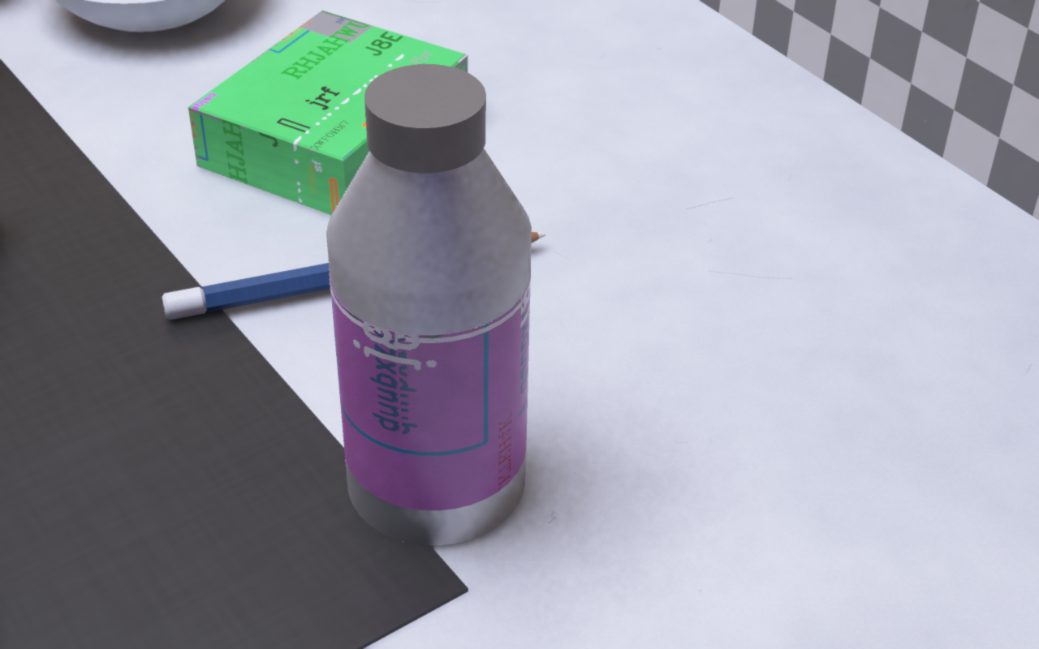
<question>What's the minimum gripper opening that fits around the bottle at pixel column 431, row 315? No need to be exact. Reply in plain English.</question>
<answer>5 centimetres or so.</answer>
